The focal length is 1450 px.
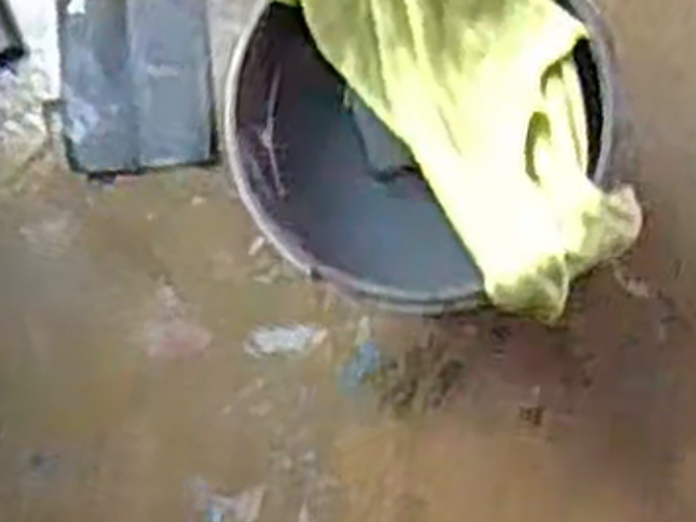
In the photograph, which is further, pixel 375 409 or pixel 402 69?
pixel 375 409

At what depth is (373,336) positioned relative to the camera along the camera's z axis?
3.508 feet

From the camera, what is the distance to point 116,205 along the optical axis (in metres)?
1.110

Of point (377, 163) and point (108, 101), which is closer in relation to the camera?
point (377, 163)

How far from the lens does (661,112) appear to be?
41.50 inches

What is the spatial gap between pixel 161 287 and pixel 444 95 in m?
0.330

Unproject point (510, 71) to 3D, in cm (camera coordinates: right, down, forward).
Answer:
(9.6, -11.2, 85.3)

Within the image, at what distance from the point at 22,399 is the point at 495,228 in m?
0.465

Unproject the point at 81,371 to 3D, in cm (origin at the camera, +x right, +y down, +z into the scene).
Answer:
(-20.2, 8.4, 111.4)

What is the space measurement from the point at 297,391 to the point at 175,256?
0.137 m

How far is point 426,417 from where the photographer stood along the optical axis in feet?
3.515

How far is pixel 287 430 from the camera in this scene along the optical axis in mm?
1084

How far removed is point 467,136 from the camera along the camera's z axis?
2.794 ft

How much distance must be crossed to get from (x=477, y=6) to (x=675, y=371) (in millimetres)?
328

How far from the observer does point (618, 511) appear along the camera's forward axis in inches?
41.48

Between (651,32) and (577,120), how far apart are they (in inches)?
10.06

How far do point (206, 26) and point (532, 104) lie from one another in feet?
1.141

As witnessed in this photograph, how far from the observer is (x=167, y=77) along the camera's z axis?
43.37 inches

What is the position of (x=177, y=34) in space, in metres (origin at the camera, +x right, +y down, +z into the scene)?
(-0.130, -0.172, 1.105)

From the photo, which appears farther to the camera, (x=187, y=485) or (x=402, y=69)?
(x=187, y=485)

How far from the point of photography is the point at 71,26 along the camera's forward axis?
1.115 m
